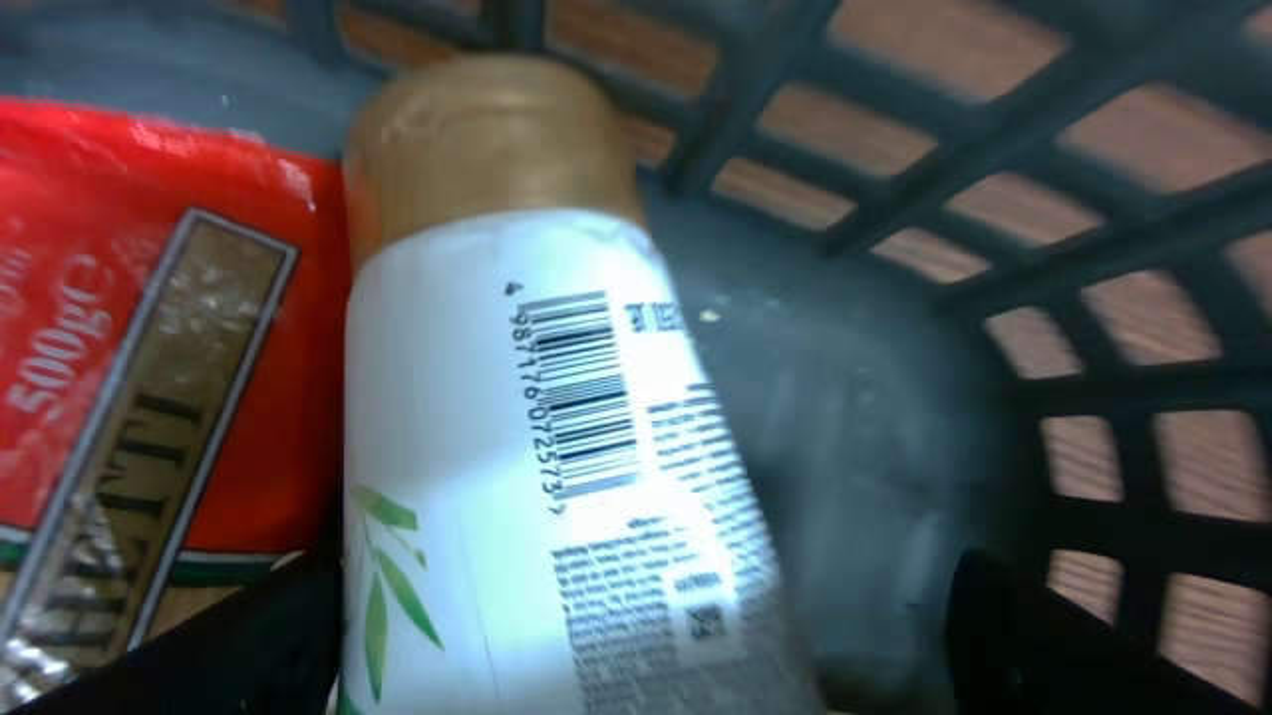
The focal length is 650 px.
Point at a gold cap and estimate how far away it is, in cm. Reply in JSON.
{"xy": [483, 138], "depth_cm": 8.8}
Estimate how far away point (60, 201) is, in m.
0.10
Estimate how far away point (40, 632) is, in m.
0.09
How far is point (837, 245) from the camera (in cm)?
12.9
